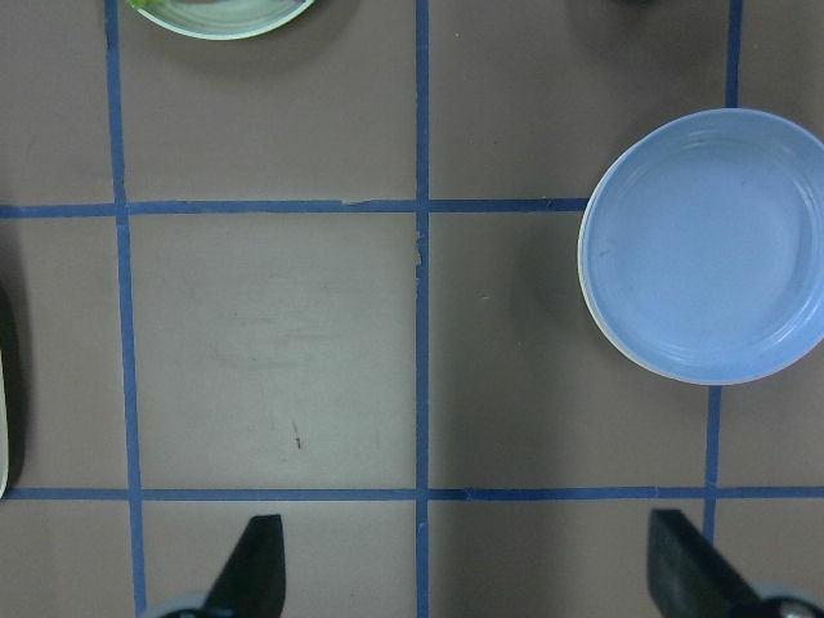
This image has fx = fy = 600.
Operator question: is the plate at <702, 237> to the gripper's left in this view?
Answer:
No.
How far forward must the end effector still travel before its fingertips come level with the plate at <702, 237>? (in metres)
Answer:
0.325
How far above or below the gripper's pointing line is the plate at <702, 237> in the wrist camera image? (in metres)
Answer:
up 0.080
